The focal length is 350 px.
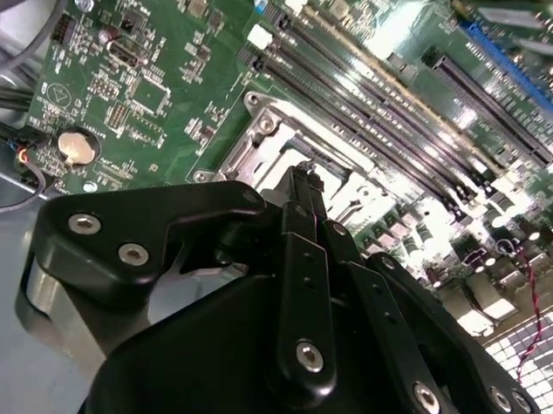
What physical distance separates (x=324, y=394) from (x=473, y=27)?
0.162 m

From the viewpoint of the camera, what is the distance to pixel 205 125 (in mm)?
186

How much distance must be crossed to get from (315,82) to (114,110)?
0.350ft

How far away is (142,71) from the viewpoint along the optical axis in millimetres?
171

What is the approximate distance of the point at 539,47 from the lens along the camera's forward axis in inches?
4.62

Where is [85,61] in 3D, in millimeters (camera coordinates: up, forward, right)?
(73, 169, -95)

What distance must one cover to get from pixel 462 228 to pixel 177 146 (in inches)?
7.19

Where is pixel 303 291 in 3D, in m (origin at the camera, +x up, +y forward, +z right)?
(-0.020, 0.081, 0.006)

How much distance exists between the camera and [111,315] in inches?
2.78

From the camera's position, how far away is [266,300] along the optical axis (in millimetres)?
83

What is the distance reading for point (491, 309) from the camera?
0.220m

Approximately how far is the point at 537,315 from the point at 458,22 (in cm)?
16.1

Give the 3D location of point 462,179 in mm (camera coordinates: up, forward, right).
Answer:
(15, 195, 106)

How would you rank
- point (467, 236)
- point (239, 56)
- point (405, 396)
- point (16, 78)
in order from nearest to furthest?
point (405, 396)
point (239, 56)
point (16, 78)
point (467, 236)

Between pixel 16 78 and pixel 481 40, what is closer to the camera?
pixel 481 40

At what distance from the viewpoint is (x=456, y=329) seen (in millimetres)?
99

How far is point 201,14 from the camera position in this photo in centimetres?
15.6

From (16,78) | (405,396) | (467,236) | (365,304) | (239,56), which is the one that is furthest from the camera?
(467,236)

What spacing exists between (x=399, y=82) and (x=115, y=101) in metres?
0.146

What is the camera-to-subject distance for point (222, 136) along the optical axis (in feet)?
0.621

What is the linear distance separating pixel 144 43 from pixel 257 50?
57 millimetres

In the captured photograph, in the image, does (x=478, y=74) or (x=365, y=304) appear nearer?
(x=365, y=304)
